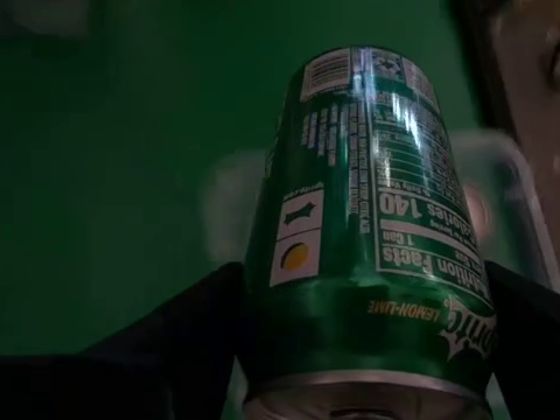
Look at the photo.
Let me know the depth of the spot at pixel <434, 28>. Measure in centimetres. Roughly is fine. 50 cm.
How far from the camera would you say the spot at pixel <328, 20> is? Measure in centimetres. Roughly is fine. 46 cm.
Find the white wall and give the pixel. No white wall in view.
